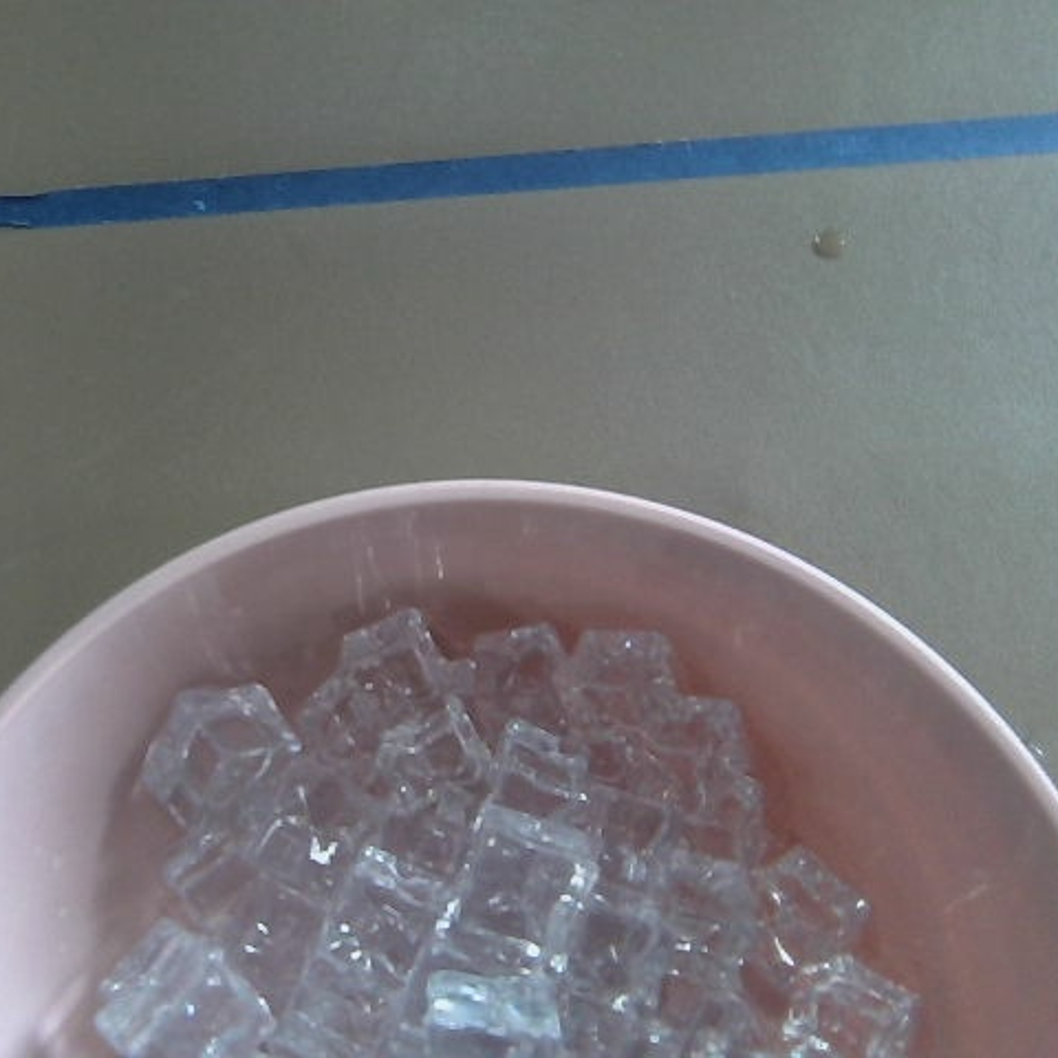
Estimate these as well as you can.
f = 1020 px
What depth would a depth sensor at the camera report for the ice at pixel <225, 739>?
A. 6.3cm B. 21.6cm C. 14.3cm D. 9.5cm

B.

Quick check: width of the ice at pixel <225, 739>?
A. 6.3cm B. 3.2cm C. 1.6cm D. 0.8cm

B.

